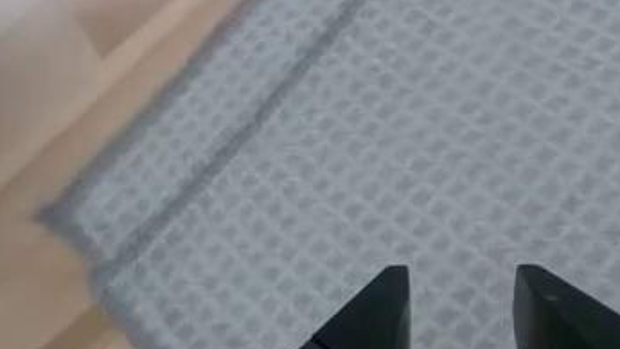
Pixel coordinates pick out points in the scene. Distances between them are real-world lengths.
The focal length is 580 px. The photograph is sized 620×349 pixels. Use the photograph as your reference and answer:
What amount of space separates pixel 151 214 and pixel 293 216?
4.9 cm

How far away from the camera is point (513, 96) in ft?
0.541

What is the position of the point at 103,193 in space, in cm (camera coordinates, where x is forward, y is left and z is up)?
(20.7, 6.8, -0.7)

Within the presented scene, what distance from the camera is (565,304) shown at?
0.079m

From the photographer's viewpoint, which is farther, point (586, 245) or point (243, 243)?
point (243, 243)

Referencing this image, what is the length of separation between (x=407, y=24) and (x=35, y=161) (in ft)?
0.456

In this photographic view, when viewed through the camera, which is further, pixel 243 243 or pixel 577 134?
pixel 243 243

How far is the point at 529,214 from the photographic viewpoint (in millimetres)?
152

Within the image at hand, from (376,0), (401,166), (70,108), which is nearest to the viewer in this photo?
(401,166)

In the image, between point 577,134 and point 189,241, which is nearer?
point 577,134

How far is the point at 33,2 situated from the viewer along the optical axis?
25.2 centimetres

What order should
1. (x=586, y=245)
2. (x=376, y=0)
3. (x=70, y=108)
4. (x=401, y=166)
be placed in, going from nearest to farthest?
(x=586, y=245) < (x=401, y=166) < (x=376, y=0) < (x=70, y=108)

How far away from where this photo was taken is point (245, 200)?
0.610 ft

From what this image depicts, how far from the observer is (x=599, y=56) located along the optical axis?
159mm

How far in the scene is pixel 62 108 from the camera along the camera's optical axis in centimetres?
22.6

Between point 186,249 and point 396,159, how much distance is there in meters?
0.071

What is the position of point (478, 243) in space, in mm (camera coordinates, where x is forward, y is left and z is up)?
(155, -46, -19)

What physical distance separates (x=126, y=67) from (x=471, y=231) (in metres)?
0.138

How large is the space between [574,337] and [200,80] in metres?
0.165

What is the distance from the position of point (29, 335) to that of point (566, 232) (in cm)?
16.9

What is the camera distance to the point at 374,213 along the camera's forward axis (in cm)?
16.9

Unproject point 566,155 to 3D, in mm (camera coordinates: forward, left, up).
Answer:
(153, -71, 5)

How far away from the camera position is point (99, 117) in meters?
0.219
